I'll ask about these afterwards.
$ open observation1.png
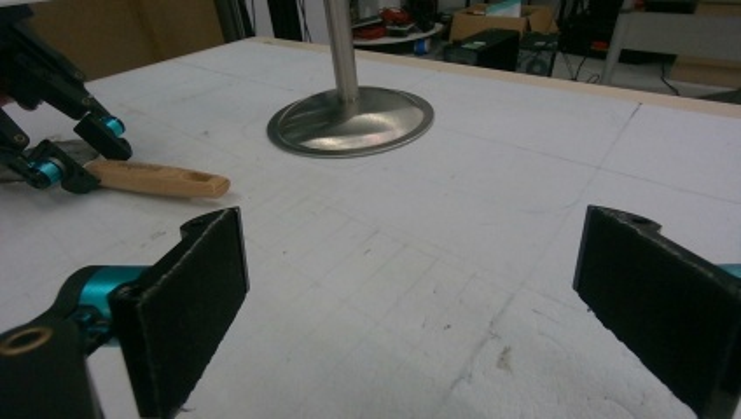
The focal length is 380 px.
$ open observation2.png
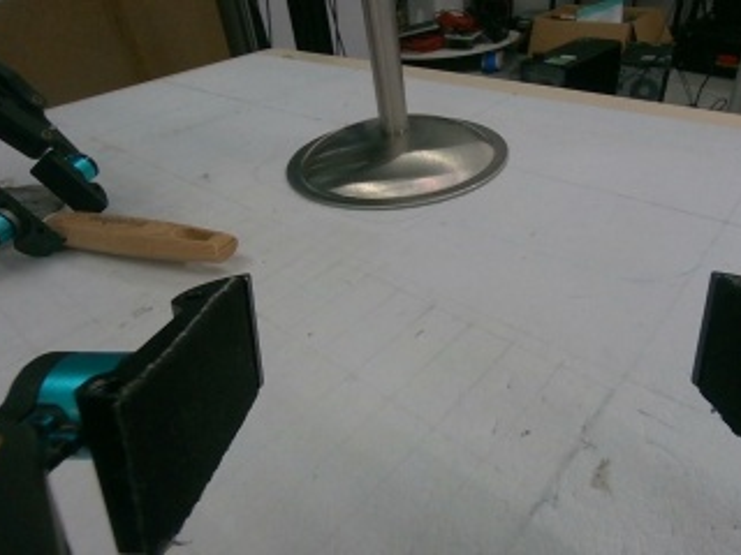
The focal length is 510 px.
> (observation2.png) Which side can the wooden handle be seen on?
Left
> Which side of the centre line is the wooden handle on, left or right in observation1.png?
Left
